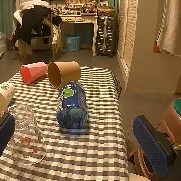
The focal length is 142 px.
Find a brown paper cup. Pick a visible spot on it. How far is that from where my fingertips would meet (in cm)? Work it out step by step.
Where the fingertips would meet: at (75, 113), depth: about 12.9 cm
Brown paper cup: at (63, 73), depth: about 43.0 cm
Ahead = object depth - fingertip depth = 43.0 - 12.9 = 30.1 cm
Right of the fingertips: about -3.5 cm
Down from the fingertips: about -4.0 cm
Straight-line distance = sqrt(ahead^2 + right^2 + down^2) = sqrt(30.1^2 + (-3.5)^2 + (-4.0)^2) = 30.6 cm
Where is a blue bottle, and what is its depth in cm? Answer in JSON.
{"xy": [72, 105], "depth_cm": 27.9}
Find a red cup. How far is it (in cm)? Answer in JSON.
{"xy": [32, 71], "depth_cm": 47.2}
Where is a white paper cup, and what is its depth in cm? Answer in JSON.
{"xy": [0, 97], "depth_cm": 31.1}
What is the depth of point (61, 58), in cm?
226.6
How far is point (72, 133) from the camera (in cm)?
28.6
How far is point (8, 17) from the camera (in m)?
2.954
